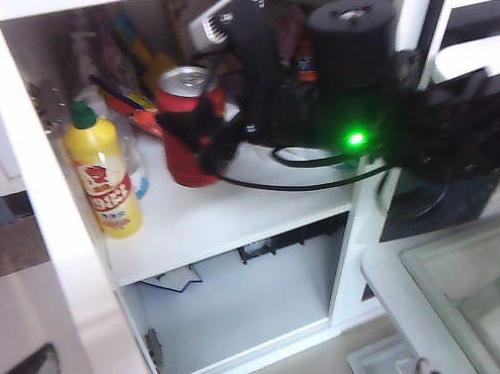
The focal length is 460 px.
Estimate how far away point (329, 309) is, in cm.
105.1
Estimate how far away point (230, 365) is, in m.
1.009
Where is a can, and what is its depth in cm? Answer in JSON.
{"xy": [181, 85], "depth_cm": 42.2}
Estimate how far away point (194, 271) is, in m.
1.137
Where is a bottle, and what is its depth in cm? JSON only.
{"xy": [91, 143], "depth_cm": 56.6}
